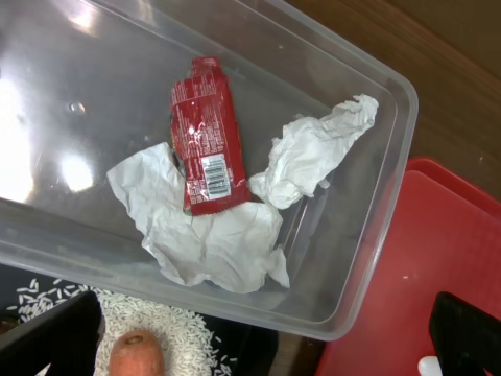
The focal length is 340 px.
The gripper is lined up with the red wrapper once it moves 1.9 inches left and 0.1 inches up.
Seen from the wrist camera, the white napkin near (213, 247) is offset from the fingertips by 1.6 inches left.
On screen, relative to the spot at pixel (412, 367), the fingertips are higher.
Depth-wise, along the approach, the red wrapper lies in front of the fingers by 6.8 inches.
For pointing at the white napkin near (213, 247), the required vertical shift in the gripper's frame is down.
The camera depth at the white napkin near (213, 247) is 10.3 inches.
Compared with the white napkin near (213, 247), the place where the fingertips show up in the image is lower.
